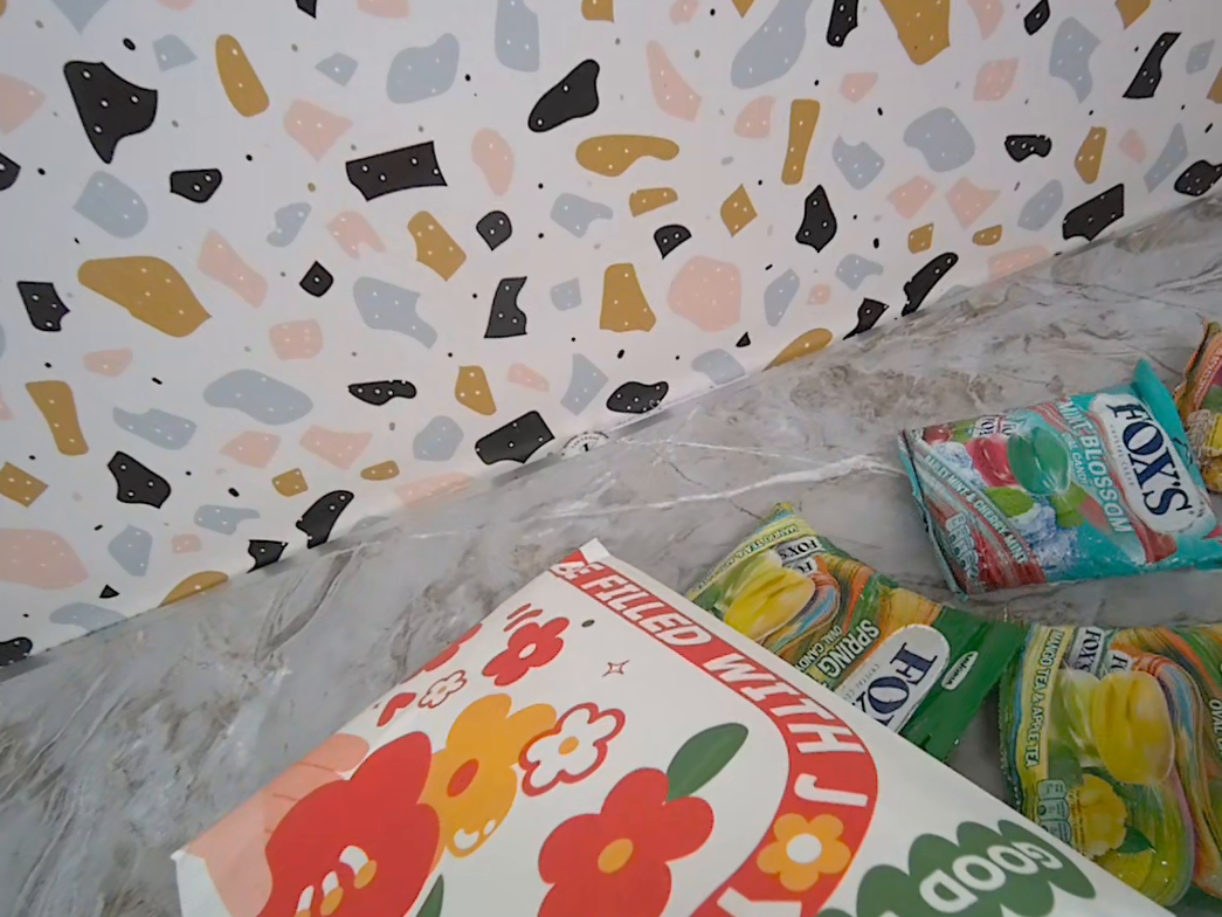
Query: Does sliding the teal packet across to the floral paper bag located at (602, 795) bring it closer to the camera or take it farther from the camera?
Result: closer
Query: Is the teal packet less than 6.9 centimetres in width? Write 1 for yes and 0 for no.
Result: 0
Query: For the floral paper bag located at (602, 795), the stationary target, which direction must the teal packet be moved horizontally in the image?
Result: left
Query: The teal packet doesn't move. Which direction in the frame, up or down, does the floral paper bag located at (602, 795) have to travel to reach it?
Result: up
